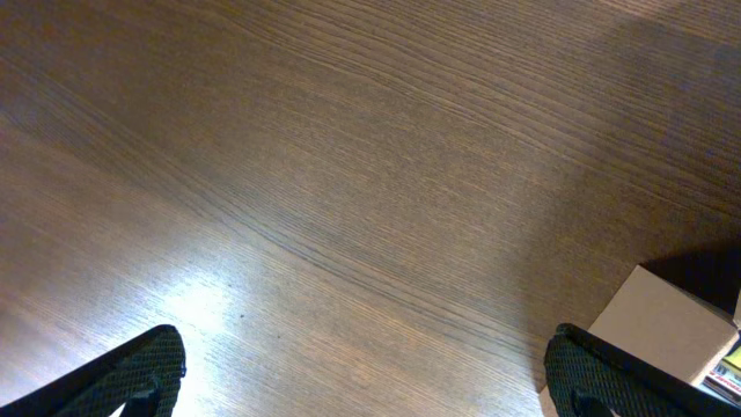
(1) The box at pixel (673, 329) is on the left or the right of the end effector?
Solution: Right.
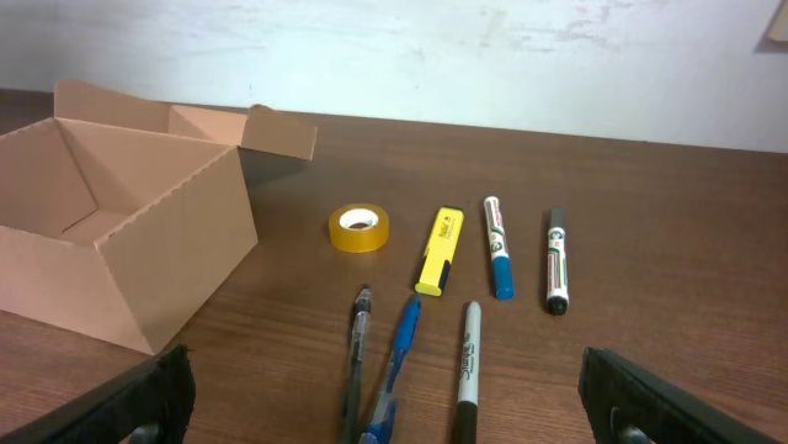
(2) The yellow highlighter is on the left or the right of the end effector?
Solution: Right.
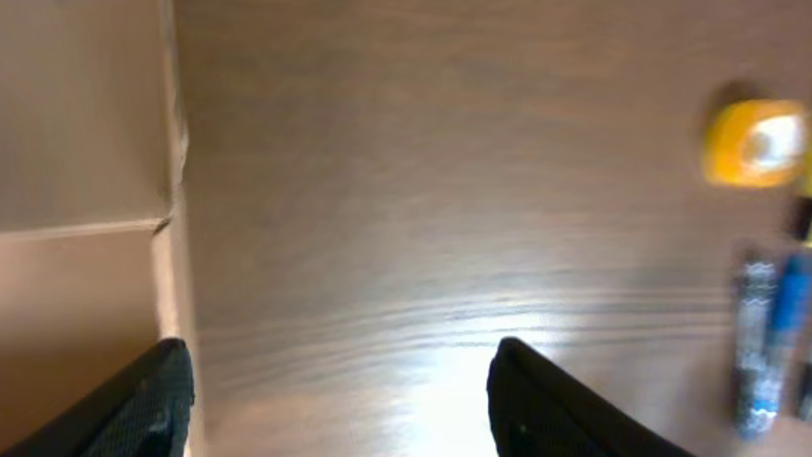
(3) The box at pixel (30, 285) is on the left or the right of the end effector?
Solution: Left.
